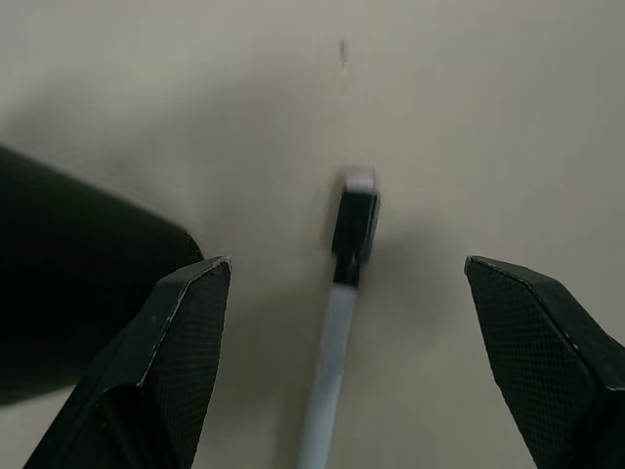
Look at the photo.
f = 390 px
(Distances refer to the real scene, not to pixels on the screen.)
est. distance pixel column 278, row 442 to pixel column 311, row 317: 4.1 cm.
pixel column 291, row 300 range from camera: 13.3 cm.
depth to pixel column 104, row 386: 5.6 cm.
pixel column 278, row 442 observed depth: 12.4 cm.
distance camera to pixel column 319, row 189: 13.9 cm.
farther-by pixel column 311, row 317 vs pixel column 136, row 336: 6.7 cm.
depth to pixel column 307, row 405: 12.5 cm.
